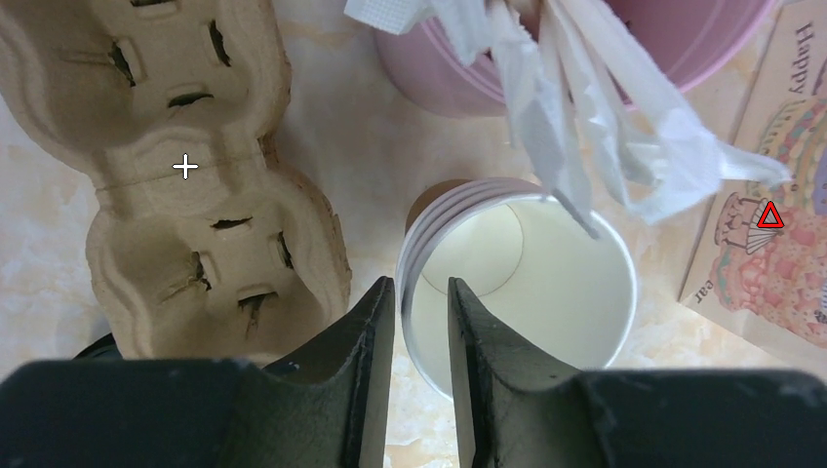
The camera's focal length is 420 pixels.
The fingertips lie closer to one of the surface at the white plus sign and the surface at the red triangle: the surface at the white plus sign.
